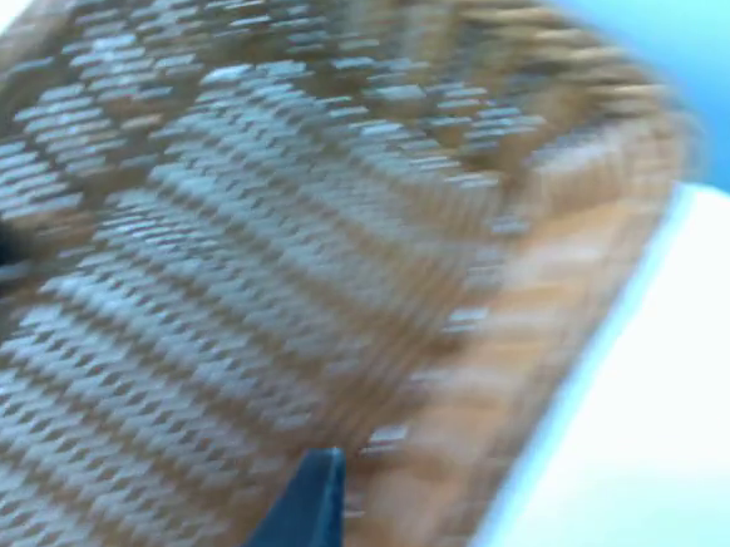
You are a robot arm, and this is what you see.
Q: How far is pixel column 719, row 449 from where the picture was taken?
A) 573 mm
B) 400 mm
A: B
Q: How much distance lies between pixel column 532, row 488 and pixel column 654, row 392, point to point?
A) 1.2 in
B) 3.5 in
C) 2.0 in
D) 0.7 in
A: B
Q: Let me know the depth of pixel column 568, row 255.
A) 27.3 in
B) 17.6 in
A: B
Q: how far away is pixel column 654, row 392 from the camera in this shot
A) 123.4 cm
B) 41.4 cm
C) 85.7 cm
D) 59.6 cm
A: B
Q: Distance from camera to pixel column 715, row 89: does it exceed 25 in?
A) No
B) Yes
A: A
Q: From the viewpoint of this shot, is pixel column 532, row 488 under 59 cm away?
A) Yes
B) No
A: A
